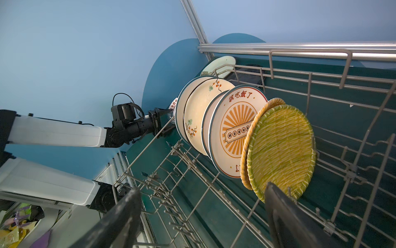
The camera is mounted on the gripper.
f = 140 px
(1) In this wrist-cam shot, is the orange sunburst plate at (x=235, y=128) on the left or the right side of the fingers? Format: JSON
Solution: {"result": "right"}
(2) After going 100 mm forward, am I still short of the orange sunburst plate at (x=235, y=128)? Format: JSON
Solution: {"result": true}
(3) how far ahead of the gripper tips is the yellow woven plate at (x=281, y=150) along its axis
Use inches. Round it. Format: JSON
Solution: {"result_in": 6}
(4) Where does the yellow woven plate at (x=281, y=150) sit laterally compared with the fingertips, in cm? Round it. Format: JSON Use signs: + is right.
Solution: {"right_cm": 16}
